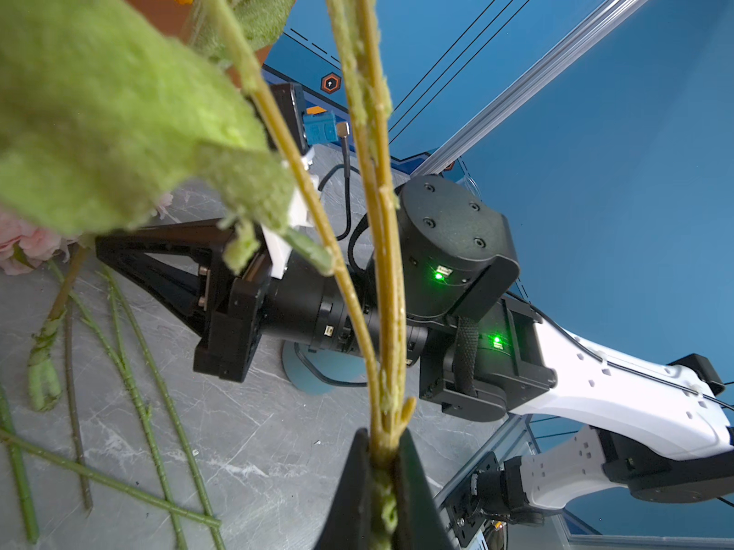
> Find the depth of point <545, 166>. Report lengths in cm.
78.1 cm
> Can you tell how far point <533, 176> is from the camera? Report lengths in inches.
31.5 in
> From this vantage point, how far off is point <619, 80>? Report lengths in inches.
26.5 in
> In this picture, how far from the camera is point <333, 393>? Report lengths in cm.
47.1 cm
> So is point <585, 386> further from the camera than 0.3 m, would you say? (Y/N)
N
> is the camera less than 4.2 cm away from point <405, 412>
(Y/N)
N
